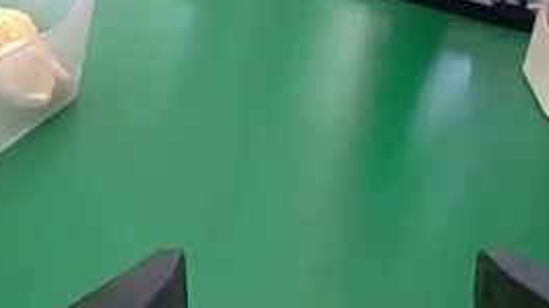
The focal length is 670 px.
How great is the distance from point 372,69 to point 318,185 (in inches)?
7.13

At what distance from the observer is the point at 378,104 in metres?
0.475

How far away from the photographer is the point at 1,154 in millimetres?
343

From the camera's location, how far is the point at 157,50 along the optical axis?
1.586 feet

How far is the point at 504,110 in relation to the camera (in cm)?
50.4

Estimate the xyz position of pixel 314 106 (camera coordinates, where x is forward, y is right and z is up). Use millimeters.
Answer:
(454, 27, 32)

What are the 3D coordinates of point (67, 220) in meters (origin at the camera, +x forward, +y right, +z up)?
(0.310, -0.096, -0.031)

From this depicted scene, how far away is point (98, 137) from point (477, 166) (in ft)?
0.764

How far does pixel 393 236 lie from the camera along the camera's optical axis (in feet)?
1.130

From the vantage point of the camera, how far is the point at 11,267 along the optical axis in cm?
27.8

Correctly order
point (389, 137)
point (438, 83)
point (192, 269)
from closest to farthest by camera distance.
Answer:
point (192, 269), point (389, 137), point (438, 83)

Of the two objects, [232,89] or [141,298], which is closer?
[141,298]

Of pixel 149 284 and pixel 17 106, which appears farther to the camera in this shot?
pixel 17 106

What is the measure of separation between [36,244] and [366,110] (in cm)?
24.9

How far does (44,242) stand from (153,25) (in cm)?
26.8

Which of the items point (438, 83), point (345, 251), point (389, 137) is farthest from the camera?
point (438, 83)

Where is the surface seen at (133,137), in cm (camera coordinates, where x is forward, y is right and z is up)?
(37.9, -8.0, 0.9)

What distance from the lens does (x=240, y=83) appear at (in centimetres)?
46.1

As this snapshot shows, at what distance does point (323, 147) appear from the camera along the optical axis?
0.409 meters

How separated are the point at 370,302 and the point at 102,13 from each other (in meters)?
0.337

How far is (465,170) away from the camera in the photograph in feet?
1.361

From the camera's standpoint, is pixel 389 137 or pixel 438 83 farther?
pixel 438 83

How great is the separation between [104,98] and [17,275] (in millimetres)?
161
